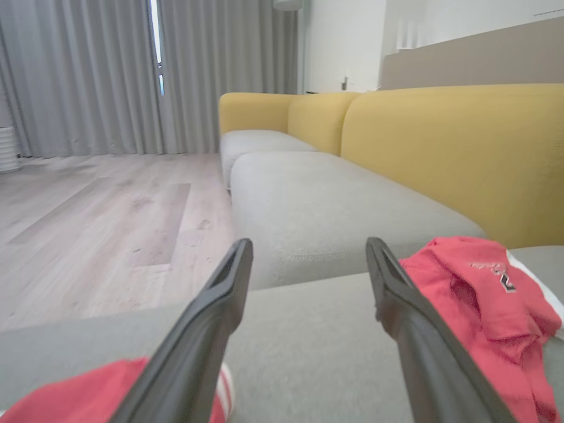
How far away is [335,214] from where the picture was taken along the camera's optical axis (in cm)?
66.1

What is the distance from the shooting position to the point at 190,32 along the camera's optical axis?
121.70 inches

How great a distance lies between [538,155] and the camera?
58.6cm

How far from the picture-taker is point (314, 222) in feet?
2.063

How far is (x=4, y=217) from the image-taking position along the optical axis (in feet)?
5.220

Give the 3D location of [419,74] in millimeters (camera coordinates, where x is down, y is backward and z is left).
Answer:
(-685, -1399, -689)

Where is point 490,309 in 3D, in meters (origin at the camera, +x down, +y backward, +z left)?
(0.090, -0.241, -0.191)

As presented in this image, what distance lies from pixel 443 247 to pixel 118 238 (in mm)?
1409

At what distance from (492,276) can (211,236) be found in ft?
4.060

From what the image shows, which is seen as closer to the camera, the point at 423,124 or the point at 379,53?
the point at 423,124

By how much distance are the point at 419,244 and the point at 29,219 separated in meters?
1.877

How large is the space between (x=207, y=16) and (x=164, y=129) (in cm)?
125.2

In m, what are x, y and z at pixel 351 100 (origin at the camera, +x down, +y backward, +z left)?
(-0.610, -1.573, -0.384)

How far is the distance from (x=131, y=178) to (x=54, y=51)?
1.724 m

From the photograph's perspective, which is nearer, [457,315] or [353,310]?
[457,315]

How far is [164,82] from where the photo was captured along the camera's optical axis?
3.190 meters

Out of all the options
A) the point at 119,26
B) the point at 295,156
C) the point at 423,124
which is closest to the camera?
the point at 423,124

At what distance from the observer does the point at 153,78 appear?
315.3 cm

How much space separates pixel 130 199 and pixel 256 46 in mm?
2311

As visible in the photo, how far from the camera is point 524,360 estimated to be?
0.719ft

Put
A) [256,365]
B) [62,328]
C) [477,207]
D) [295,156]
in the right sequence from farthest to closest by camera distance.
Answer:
[295,156]
[477,207]
[62,328]
[256,365]

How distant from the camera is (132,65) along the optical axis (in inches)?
121.32

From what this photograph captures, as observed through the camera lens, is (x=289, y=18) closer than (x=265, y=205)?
No
